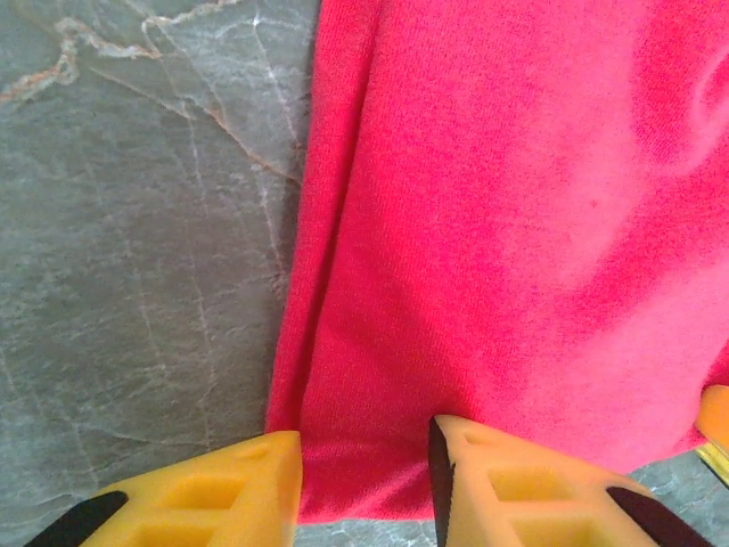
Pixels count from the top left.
depth from camera for the spot at pixel <220, 256>
Options: 7.3 in | 3.4 in | 1.6 in

3.4 in

How far off is the spot at pixel <207, 415> from whoever took this picture?
Options: 1.5 in | 2.4 in | 1.0 in | 3.7 in

3.7 in

How far does the camera sit from the spot at pixel <223, 413>?
Options: 17.5 in | 3.7 in | 8.1 in | 1.7 in

3.7 in

